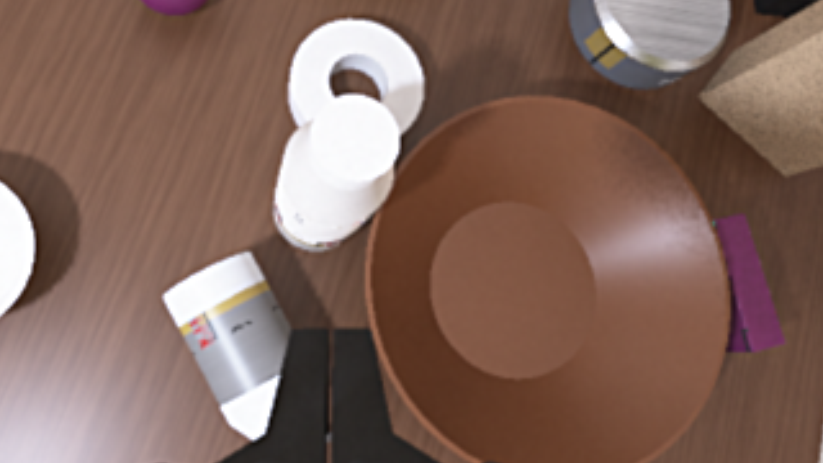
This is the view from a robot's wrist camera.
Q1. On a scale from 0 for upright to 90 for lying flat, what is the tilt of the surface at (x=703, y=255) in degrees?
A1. 40 degrees

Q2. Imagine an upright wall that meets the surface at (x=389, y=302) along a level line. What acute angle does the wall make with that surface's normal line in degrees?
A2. 49 degrees

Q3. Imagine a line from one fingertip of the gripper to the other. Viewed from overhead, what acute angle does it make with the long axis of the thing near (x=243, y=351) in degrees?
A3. 61 degrees

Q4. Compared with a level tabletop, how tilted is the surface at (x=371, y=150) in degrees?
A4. 0 degrees

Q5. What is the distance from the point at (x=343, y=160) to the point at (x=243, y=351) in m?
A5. 0.104 m

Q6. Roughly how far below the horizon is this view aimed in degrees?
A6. 72 degrees

